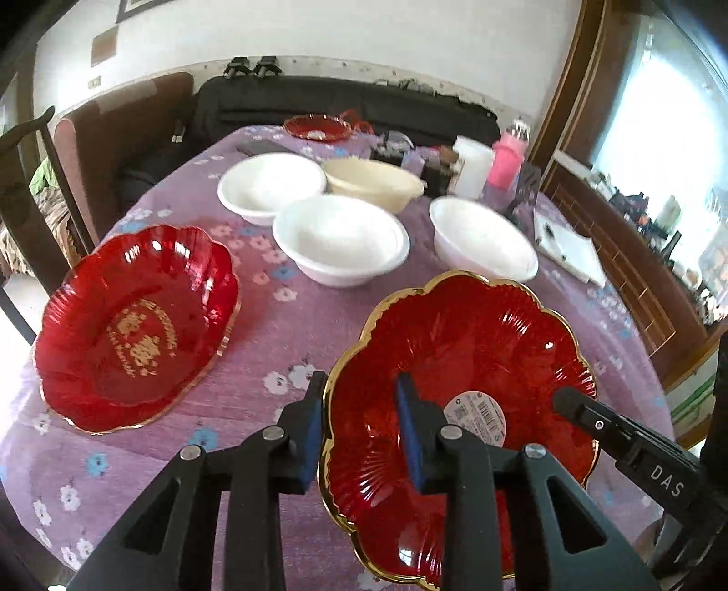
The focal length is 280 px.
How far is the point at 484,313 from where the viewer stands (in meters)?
0.152

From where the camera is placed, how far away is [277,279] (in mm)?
265

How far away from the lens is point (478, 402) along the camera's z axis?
5.53 inches

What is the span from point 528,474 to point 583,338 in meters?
0.353

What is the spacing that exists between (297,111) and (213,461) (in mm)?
1573

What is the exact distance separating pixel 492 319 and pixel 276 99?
1567mm

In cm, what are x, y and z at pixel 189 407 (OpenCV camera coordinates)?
(-12.6, 7.4, 16.5)

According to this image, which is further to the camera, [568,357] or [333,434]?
[568,357]

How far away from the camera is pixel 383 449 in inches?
4.54

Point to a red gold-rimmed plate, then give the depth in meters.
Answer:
(460, 364), 0.150 meters

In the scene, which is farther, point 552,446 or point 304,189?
point 304,189

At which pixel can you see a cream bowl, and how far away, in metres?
[373,180], 0.407 metres

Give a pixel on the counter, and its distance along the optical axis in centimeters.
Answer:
[282,337], 22.4 centimeters

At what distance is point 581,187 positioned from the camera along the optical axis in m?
0.946

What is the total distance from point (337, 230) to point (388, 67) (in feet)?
5.207

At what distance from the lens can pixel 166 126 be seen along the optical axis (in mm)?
1011

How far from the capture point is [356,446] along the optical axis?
0.109 meters

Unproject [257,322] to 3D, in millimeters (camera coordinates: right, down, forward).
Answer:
(-90, 14, 229)

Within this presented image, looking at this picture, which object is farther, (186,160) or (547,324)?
(186,160)

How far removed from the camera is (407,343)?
0.138 m
